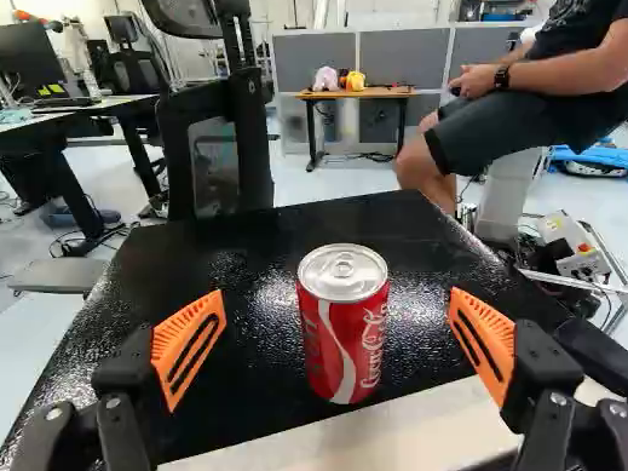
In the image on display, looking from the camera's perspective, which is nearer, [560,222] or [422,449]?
[422,449]

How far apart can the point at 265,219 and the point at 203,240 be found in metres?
0.090

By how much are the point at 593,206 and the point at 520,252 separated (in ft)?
5.360

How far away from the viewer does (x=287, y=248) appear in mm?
376

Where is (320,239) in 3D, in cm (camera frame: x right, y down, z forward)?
(0.9, 0.5, 38.9)

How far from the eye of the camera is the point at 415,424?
189 mm

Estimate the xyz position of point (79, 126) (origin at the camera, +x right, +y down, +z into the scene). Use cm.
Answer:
(-126.1, -58.8, 164.0)

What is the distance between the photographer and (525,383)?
0.105 meters

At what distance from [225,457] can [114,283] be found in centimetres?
24.6

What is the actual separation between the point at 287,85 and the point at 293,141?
0.587 m

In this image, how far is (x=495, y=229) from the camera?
1098 millimetres

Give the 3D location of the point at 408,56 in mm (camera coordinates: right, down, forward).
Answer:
(875, -1658, 2604)

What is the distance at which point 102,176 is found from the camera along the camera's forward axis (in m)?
3.076

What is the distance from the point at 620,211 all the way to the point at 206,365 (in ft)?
9.403

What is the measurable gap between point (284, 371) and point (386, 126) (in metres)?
3.040

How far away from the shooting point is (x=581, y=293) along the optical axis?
965mm

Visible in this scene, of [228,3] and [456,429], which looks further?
[228,3]

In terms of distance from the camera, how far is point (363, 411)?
200 mm

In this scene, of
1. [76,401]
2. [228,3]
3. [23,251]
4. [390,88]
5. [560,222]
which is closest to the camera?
[76,401]

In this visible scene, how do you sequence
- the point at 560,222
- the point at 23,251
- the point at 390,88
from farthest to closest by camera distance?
the point at 390,88, the point at 23,251, the point at 560,222

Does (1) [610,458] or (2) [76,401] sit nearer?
(1) [610,458]

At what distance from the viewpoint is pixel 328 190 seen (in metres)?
2.532

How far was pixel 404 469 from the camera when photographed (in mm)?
169
